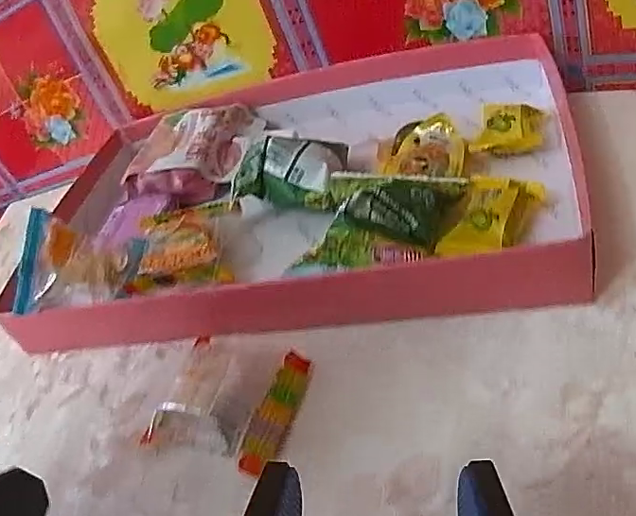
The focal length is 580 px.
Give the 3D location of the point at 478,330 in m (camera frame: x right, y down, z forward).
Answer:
(0.056, 0.025, 0.197)

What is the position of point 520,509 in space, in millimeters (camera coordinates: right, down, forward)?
(56, 70, 145)

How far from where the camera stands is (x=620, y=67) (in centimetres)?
28.2

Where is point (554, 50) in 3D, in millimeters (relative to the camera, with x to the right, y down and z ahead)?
(126, -118, 288)

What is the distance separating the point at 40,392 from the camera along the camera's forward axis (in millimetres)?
261

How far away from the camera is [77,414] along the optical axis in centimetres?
23.9

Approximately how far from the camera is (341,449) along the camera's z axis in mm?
181

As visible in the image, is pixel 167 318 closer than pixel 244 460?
No

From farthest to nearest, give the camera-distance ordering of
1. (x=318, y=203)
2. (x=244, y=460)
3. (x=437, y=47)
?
1. (x=437, y=47)
2. (x=318, y=203)
3. (x=244, y=460)

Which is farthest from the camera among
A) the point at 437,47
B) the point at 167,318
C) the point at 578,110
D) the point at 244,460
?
the point at 437,47

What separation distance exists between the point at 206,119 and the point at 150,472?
206 mm

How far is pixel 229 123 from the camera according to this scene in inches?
13.23

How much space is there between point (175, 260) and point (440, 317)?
119 millimetres

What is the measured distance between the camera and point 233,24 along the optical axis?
0.32m

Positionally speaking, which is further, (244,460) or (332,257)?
(332,257)

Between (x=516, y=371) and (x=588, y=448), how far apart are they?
3.7cm

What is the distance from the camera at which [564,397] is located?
0.17m

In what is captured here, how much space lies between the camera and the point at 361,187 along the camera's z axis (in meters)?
0.23

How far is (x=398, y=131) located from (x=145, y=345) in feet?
0.52

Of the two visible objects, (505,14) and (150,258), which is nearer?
(150,258)

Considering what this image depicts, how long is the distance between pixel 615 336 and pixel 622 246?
0.04 metres

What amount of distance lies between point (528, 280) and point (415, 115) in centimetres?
15.9

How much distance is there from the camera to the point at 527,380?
17.5 centimetres
